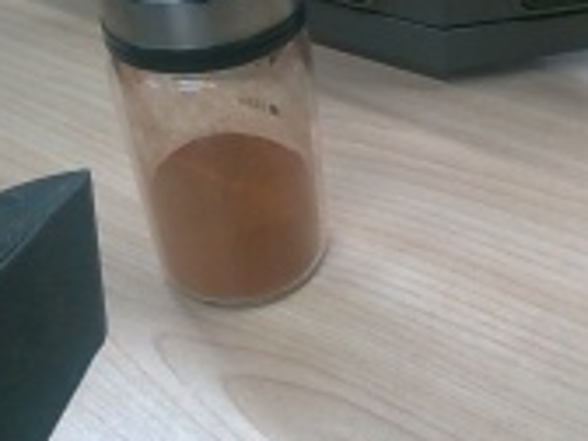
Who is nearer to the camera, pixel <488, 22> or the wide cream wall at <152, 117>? not found
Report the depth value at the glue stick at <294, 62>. not in frame
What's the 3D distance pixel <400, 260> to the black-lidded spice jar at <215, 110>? 105 mm
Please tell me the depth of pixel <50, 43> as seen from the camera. 472 mm
